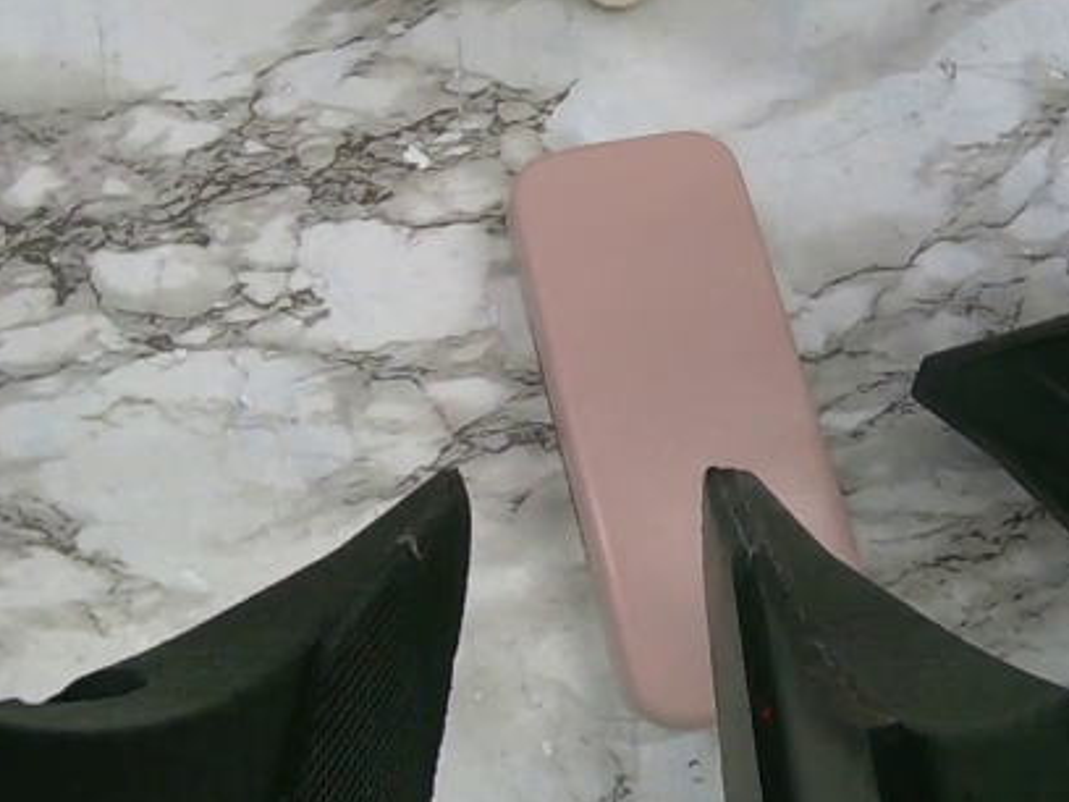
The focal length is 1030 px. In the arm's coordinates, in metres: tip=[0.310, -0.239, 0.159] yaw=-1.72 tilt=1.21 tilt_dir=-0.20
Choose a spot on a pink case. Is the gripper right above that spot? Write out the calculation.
Pink case: pixel (669, 362)
Where the gripper would land: (539, 604)
Error right in the picture ≈ 0.032 m
Error up in the picture ≈ 0.061 m
Picture right, in the arm's axes = (cos(yaw), sin(yaw)) = (cos(-1.72), sin(-1.72)) = (-0.149, -0.989)
Picture up, in the arm's axes = (-sin(yaw), cos(yaw)) = (0.989, -0.149)
Move = error right × picture right + error up × picture up = 0.032 × (-0.149, -0.989) + 0.061 × (0.989, -0.149) = (0.056, -0.041) m
Goal = tip + move = (0.310, -0.239) + (0.056, -0.041) = (0.366, -0.280) m
Length of the move = √(0.056² + (-0.041)²) = 0.069 m
Lined up (within 0.02 m)? 0.069 ≥ 0.02, so no
